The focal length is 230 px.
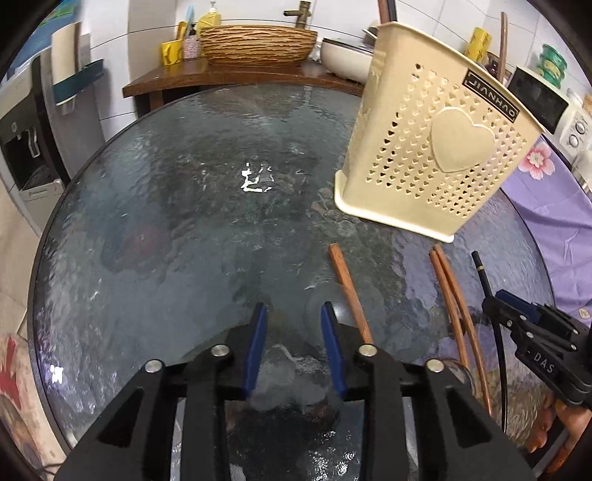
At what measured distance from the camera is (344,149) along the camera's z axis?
260 mm

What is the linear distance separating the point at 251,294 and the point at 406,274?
0.393 feet

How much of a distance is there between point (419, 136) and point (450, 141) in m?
0.024

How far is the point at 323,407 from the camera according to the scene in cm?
10.5

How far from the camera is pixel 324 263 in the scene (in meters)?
0.160

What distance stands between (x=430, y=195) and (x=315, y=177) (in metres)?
0.111

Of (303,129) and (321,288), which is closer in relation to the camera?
(321,288)

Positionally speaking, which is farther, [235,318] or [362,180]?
[362,180]

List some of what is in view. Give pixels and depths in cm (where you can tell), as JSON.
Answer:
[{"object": "water dispenser", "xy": [26, 140]}, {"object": "cream perforated utensil holder", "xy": [429, 148], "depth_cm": 12.3}, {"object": "single brown chopstick", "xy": [349, 292], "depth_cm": 14.2}, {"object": "wicker basket", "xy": [259, 42]}, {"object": "round glass table", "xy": [155, 229]}, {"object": "black chopstick", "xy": [484, 281], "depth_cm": 16.9}]

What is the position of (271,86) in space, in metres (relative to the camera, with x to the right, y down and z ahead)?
(-0.053, -0.354, 0.395)

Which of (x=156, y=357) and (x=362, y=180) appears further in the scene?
(x=362, y=180)

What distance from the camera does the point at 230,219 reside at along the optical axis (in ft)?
0.555

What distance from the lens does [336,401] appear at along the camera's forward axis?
10.7 centimetres

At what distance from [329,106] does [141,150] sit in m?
0.328

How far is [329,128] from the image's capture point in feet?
0.956

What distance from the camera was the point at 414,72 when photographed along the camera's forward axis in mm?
84

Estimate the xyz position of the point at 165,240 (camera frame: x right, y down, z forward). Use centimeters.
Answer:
(-9.7, -0.7, 14.9)

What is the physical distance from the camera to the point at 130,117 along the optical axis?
519 mm
